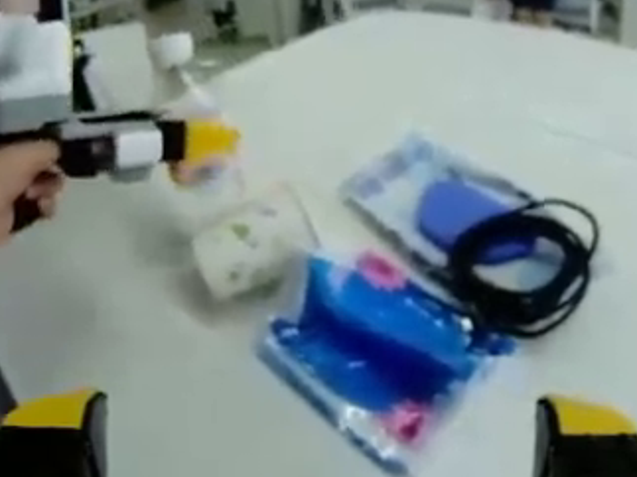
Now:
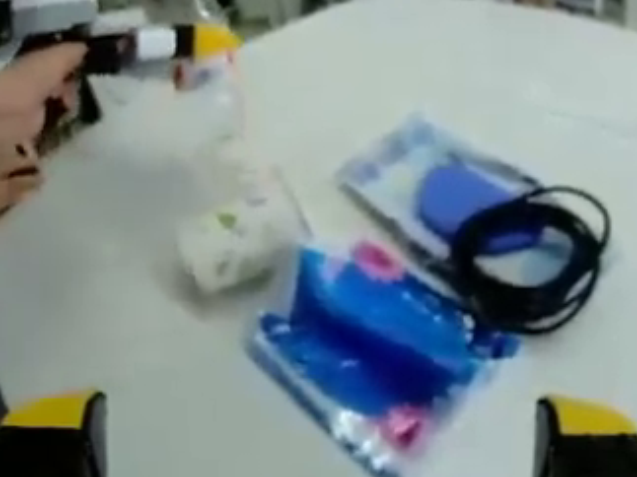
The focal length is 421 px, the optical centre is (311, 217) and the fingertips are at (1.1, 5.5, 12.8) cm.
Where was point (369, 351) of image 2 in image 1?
[375, 353]
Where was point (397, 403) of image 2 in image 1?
[400, 399]
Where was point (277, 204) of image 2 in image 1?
[287, 216]
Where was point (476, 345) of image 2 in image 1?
[474, 347]
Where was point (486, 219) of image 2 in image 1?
[482, 231]
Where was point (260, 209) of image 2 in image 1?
[271, 221]
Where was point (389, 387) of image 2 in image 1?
[393, 385]
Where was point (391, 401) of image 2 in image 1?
[395, 397]
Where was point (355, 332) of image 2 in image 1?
[362, 335]
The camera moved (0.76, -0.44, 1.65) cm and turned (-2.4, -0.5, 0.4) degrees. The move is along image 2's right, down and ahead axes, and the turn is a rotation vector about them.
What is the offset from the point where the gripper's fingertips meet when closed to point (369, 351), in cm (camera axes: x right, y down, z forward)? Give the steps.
Same point in image 1: (375, 353)
Lens distortion: small
With the camera's turn undone = (375, 353) rotated by (2.4, 0.5, -0.4) degrees = (379, 333)
Disparity in y = 333 − 351 = -18 px
Pixels from centre = 333 − 217 = 116 px
Depth = (focal length × move down − pixels from centre × move ahead) ÷ disparity = (421 × (-0.44) − 116 × 1.65) ÷ (-18) = (-185.24 − 191.4) ÷ (-18) = -376.64 ÷ (-18) = 20.9 cm
Right of the camera ≈ 3.0 cm
Down from the camera ≈ 7.0 cm
From the fingertips = (right, down, depth) − fingertips = (3.0, 7.0, 20.9) − (1.1, 5.5, 12.8) = (1.9, 1.5, 8.1) cm
Would the fingertips close on that exact spot? no
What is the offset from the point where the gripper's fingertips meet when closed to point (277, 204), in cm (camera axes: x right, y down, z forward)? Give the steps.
Same point in image 1: (287, 216)
Lens distortion: small
With the camera's turn undone = (287, 216) rotated by (2.4, 0.5, -0.4) degrees = (291, 199)
Disparity in x = 291 − 277 = 14 px
Pixels from centre = 291 − 311 = -20 px
Depth = (focal length × move right − pixels from centre × move ahead) ÷ disparity = (421 × 0.76 − (-20) × 1.65) ÷ 14 = (319.96 − (-33)) ÷ 14 = 352.96 ÷ 14 = 25.2 cm
Right of the camera = (x − centre x) × depth ÷ focal length = (277 − 311) × 25.2 ÷ 421 = -2.0 cm
Down from the camera = (y − centre y) × depth ÷ focal length = (204 − 217) × 25.2 ÷ 421 = -0.8 cm
From the fingertips = (right, down, depth) − fingertips = (-2.0, -0.8, 25.2) − (1.1, 5.5, 12.8) = (-3.1, -6.3, 12.4) cm
Would the fingertips close on that exact spot? no
